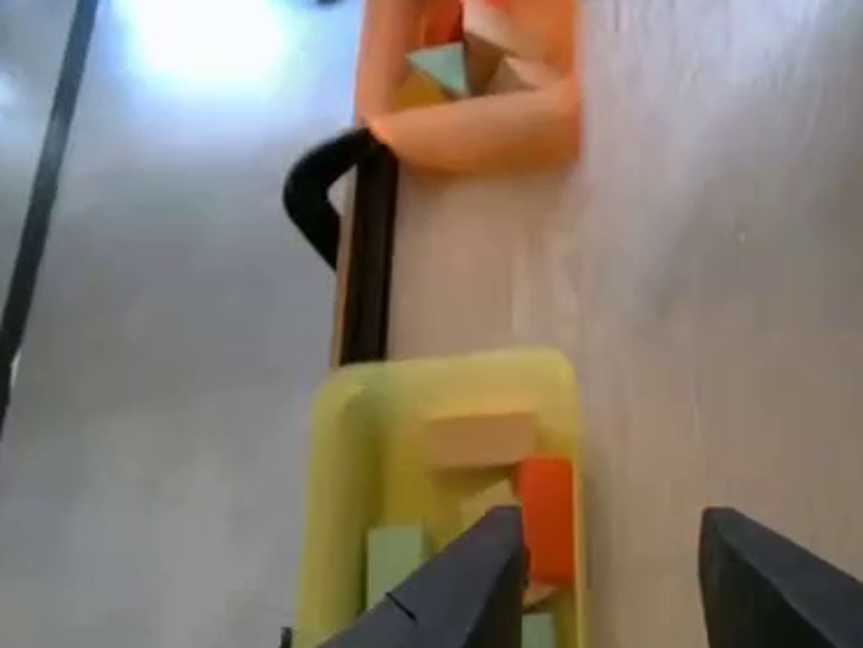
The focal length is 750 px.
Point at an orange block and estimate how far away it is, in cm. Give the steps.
Position in the image: (548, 521)
Edge pixels: (545, 456), (545, 588)
Size in pixels = 588 - 456 = 132 px
Real size ≈ 6.2 cm
Depth = focal length * real size / size in pixels = 750 * 6.2 / 132 = 35.2 cm
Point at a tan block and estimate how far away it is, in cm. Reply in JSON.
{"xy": [479, 437], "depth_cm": 38.5}
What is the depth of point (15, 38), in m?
2.036
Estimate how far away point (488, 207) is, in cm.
45.2
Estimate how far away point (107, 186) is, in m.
1.772
